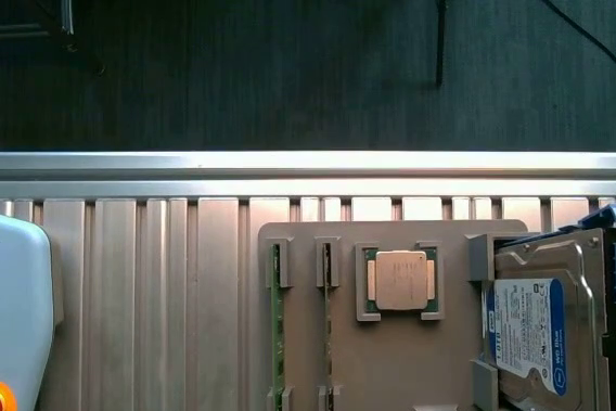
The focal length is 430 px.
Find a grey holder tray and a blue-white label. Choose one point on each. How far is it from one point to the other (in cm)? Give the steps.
Grey holder tray: pixel (390, 369), depth ≈ 32.3 cm
Blue-white label: pixel (547, 336), depth ≈ 22.6 cm
Offset across the image ≈ 8.4 cm
Depth offset = 32.3 − 22.6 = 9.7 cm
Total distance = √(offset across the image² + depth offset²) = √(8.4² + 9.7²) = 12.8 cm
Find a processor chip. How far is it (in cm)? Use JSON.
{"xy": [401, 281], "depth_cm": 31.2}
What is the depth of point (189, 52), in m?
1.202
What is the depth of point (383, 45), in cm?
123.5
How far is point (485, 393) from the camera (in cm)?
29.9
